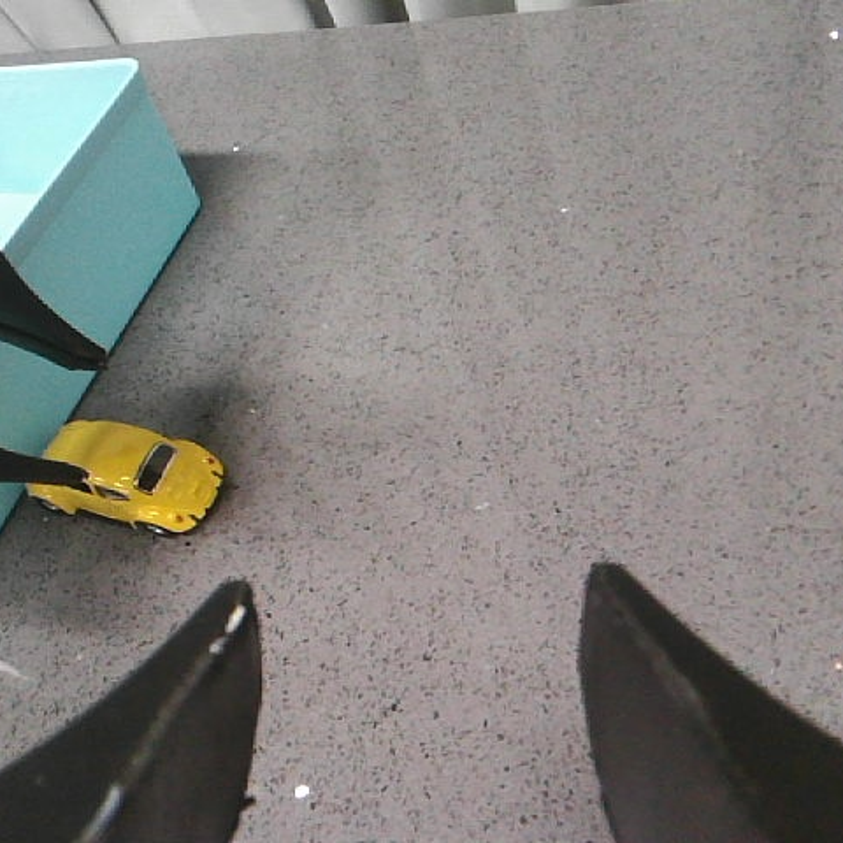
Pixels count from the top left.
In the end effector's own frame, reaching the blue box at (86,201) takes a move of 0.184 m left, 0.007 m up and 0.382 m forward.
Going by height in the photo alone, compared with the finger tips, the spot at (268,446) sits higher.
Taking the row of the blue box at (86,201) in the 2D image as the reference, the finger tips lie below it.
